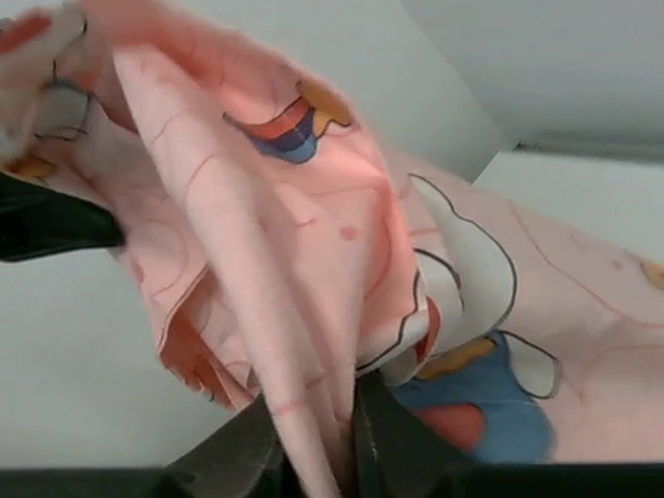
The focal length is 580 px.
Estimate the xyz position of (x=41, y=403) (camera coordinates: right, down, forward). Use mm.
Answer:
(-377, 200, 736)

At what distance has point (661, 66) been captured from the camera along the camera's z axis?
578 millimetres

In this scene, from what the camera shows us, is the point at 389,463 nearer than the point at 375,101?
Yes

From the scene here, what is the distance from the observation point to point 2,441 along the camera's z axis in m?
0.73

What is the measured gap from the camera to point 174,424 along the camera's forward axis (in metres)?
0.81

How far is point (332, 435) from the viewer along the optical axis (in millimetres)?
101

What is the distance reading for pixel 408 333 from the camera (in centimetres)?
12.6

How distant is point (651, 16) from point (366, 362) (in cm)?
55.9

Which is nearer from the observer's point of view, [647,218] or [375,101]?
[647,218]

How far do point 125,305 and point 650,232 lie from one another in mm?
613

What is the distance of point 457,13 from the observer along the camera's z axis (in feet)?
2.47

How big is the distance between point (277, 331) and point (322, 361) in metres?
0.01

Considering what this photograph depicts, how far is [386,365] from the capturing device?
0.422 feet

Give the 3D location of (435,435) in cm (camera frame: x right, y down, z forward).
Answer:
(1.7, 3.0, 9.2)

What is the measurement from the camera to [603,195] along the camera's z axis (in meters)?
0.62

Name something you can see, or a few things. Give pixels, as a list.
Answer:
- pillowcase (281, 188)

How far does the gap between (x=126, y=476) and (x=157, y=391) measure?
81.5cm
